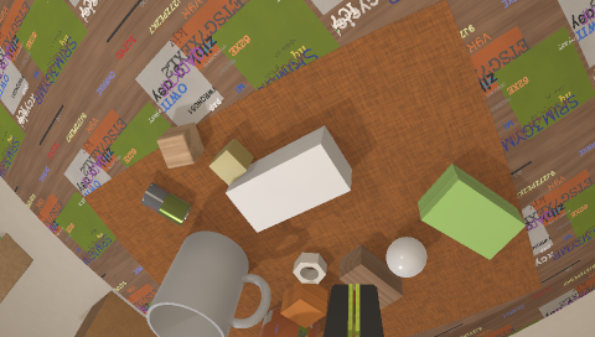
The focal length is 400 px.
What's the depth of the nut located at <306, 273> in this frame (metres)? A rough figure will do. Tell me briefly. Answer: The depth of the nut located at <306, 273> is 0.44 metres.
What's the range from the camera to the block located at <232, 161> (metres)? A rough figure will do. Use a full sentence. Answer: The block located at <232, 161> appears at a camera distance of 0.36 metres.
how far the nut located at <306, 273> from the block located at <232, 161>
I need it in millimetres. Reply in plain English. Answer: Straight-line distance, the nut located at <306, 273> to the block located at <232, 161>: 165 millimetres.
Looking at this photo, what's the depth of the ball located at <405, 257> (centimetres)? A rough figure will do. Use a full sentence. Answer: Measured from the camera, the ball located at <405, 257> is 37 centimetres away.
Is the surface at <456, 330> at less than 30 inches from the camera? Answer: yep
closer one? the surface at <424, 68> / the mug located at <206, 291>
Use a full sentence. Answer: Weighing the surface at <424, 68> against the mug located at <206, 291> for camera distance, the nearer is the surface at <424, 68>.
